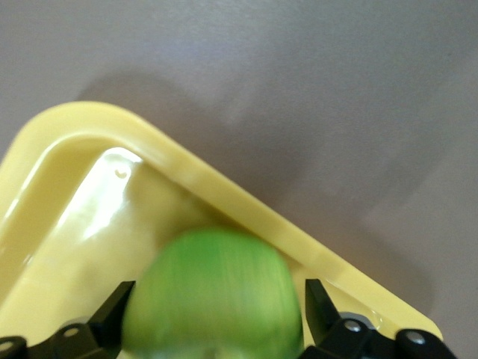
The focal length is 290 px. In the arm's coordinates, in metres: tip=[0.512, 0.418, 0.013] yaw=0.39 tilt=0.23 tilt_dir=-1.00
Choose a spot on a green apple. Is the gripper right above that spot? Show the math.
Green apple: pixel (216, 297)
Going straight down, the gripper lands at: (222, 272)
Offset right in the picture ≈ 0.000 m
Offset up in the picture ≈ 0.037 m, after correcting for the viewing angle (in raw pixels, the point is below the landing spot)
Picture right, in the arm's axes = (cos(yaw), sin(yaw)) = (cos(0.39), sin(0.39)) = (0.925, 0.380)
Picture up, in the arm's axes = (-sin(yaw), cos(yaw)) = (-0.380, 0.925)
Move = offset right × picture right + offset up × picture up = 0.000 × (0.925, 0.380) + 0.037 × (-0.380, 0.925) = (-0.014, 0.034) m
New position = tip + move = (0.512, 0.418) + (-0.014, 0.034) = (0.498, 0.452) m
Distance to move = √((-0.014)² + 0.034²) = 0.037 m
Lined up (within 0.02 m)? 0.037 ≥ 0.02, so no
